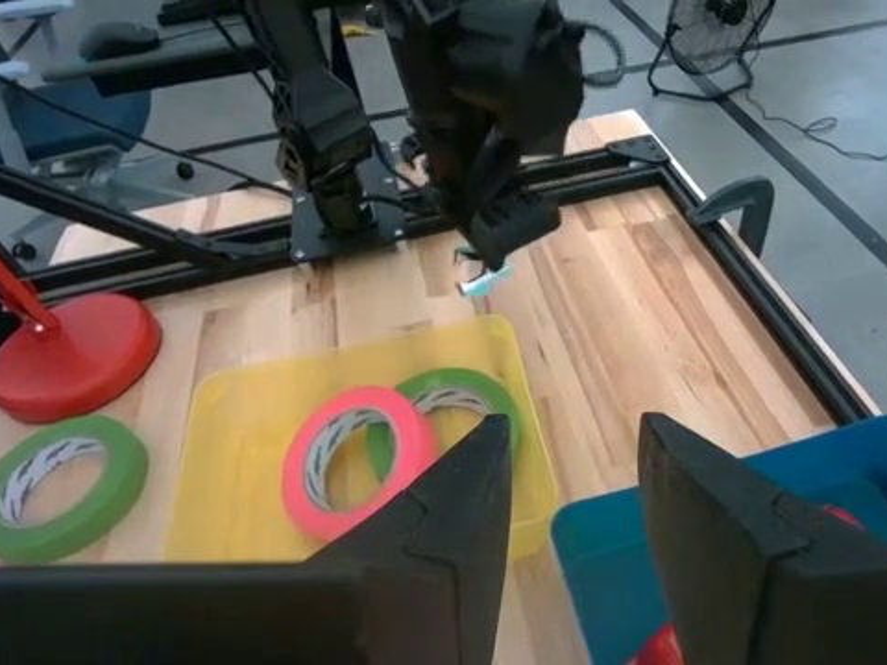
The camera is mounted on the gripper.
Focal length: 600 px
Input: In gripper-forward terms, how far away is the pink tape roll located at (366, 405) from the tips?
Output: 31.5 centimeters
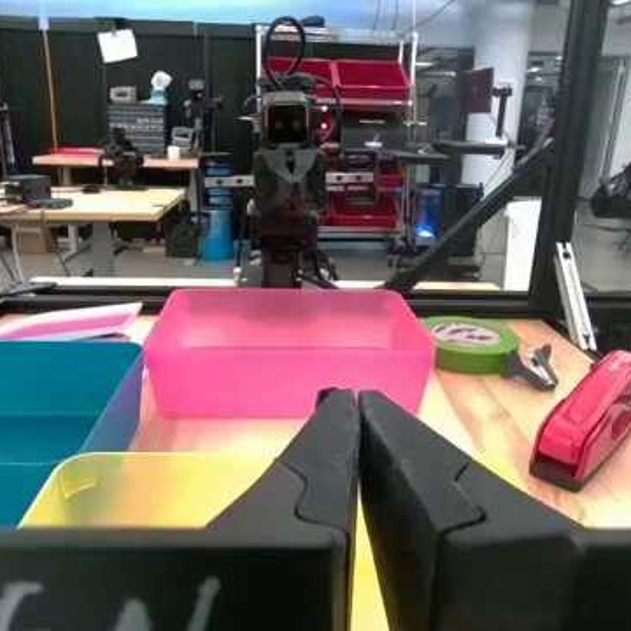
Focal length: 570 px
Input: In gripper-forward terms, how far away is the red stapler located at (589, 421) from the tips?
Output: 27.0 centimeters
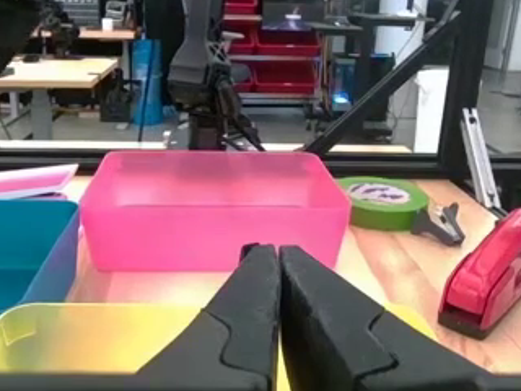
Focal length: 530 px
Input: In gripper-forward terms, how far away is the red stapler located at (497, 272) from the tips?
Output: 27.2 centimeters
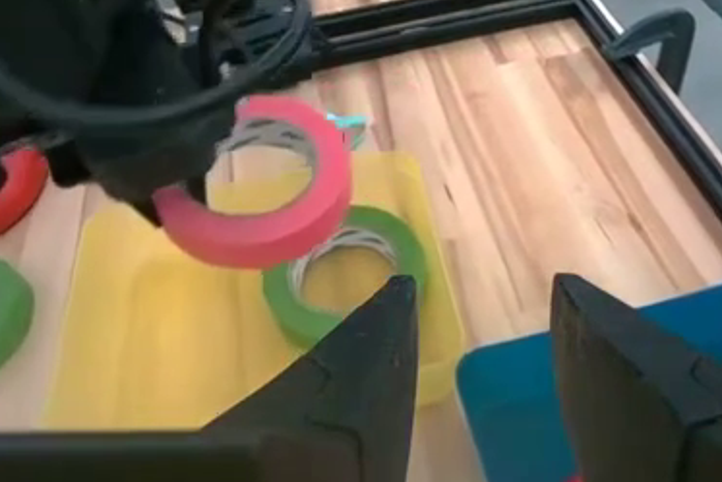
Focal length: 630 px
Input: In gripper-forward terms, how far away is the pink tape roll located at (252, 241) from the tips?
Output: 21.7 centimeters
